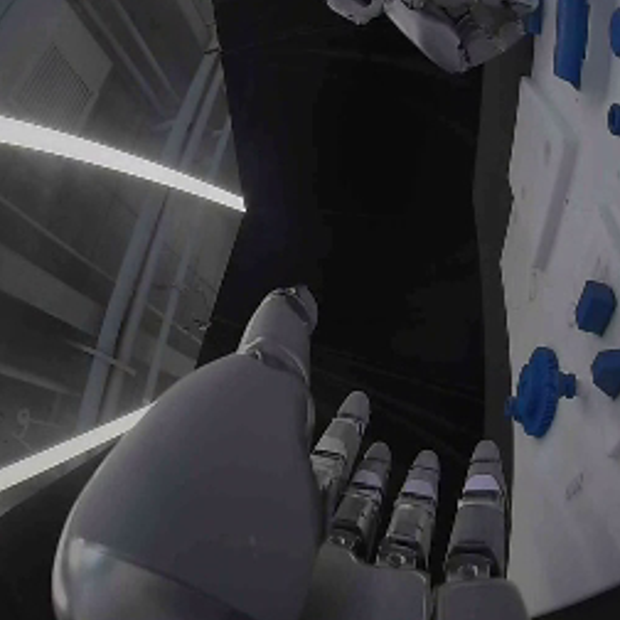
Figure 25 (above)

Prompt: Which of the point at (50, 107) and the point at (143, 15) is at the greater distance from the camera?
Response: point at (143, 15)

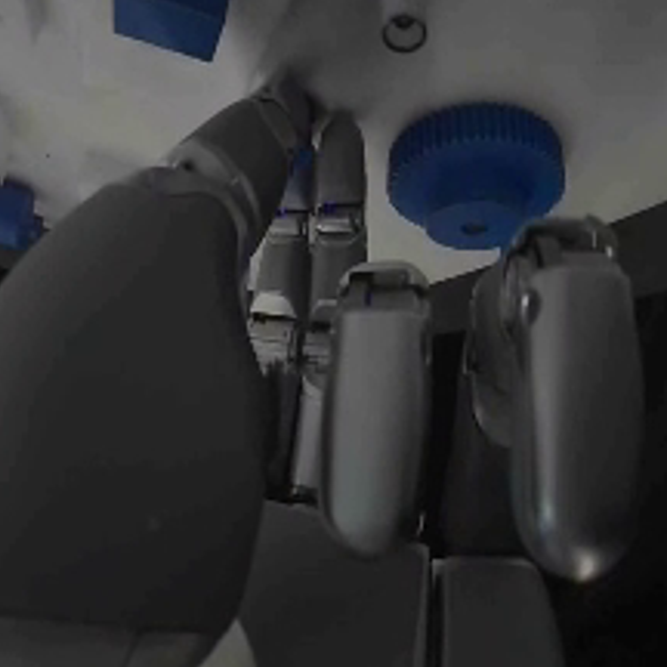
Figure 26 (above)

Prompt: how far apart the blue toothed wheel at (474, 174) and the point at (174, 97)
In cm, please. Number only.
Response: 9

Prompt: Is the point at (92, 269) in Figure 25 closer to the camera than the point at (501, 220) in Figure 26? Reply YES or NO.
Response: NO

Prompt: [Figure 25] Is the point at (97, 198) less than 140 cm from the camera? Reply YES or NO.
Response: NO

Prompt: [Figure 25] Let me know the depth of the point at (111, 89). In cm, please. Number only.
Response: 225

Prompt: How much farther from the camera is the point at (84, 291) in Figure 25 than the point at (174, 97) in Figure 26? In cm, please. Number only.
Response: 203

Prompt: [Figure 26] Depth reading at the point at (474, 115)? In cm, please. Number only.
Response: 11

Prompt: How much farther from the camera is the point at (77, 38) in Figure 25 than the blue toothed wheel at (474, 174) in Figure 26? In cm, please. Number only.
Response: 178

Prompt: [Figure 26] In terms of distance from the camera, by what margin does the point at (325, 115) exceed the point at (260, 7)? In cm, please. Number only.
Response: 5

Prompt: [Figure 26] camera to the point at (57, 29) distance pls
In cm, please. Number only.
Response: 9

